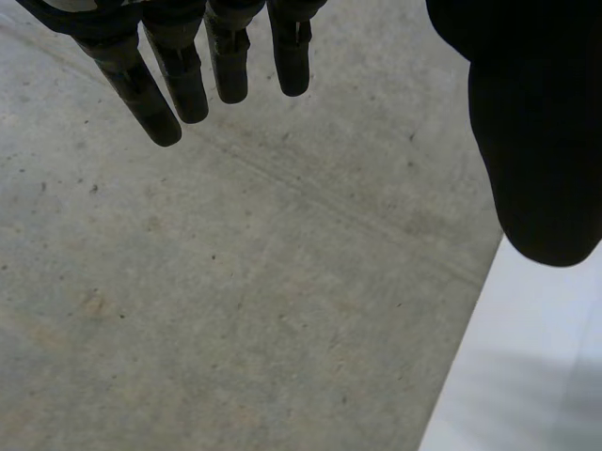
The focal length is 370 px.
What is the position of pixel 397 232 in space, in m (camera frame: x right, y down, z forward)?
(0.123, 0.005, 0.477)

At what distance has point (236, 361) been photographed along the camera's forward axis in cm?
42.0

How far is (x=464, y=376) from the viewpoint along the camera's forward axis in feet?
1.321

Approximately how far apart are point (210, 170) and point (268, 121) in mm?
102

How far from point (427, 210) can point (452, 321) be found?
0.145 meters

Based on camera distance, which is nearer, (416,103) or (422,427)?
(422,427)

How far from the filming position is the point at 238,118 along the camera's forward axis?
0.483 metres

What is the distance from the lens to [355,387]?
429mm

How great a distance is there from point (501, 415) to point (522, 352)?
2.32 inches

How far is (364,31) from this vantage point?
0.535 metres

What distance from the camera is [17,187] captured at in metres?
0.432

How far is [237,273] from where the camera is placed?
1.445ft

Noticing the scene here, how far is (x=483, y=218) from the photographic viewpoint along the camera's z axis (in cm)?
49.6

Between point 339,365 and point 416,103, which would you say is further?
point 416,103

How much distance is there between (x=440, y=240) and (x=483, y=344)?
14.0 cm

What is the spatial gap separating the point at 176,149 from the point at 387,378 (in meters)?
0.380

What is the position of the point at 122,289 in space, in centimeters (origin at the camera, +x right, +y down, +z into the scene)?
(-20.5, 7.0, 42.1)

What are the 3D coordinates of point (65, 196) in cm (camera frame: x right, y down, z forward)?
(-28.1, -3.8, 43.6)

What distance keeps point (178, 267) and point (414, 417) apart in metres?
0.328

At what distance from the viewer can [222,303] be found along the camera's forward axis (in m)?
0.431

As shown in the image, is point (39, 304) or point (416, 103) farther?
point (416, 103)
